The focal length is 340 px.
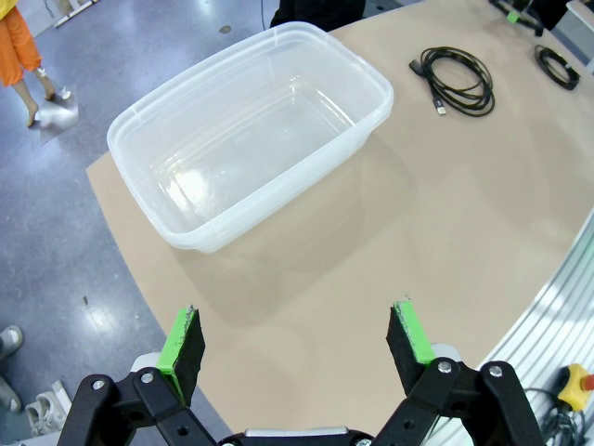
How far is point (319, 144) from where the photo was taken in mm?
483

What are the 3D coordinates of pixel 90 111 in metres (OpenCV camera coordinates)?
(-1.207, -0.687, 1.639)

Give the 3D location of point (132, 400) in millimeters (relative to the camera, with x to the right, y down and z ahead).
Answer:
(-50, 53, 85)

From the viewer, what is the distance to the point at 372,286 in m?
0.424

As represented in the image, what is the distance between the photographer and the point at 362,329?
15.95 inches

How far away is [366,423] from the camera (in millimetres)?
365

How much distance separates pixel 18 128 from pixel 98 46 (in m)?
0.804

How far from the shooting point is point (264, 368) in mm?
387

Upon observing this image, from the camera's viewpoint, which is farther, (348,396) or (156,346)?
(156,346)

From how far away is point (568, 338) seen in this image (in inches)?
20.82

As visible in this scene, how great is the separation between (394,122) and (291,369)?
15.81 inches

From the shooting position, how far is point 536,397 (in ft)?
1.610

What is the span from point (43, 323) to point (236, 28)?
6.591ft

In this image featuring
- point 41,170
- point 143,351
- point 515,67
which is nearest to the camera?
point 515,67

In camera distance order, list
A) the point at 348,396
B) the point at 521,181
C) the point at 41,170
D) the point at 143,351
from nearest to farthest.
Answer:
the point at 348,396
the point at 521,181
the point at 143,351
the point at 41,170

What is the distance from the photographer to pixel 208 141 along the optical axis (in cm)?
48.0

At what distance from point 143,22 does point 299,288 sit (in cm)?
239.4

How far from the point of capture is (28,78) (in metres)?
1.786

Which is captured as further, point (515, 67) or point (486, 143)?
point (515, 67)

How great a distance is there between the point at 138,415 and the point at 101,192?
0.468 meters

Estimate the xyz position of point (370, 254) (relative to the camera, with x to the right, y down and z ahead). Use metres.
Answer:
(0.100, 0.033, 0.438)

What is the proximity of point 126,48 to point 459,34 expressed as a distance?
205.9 cm

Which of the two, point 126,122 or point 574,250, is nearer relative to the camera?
point 126,122
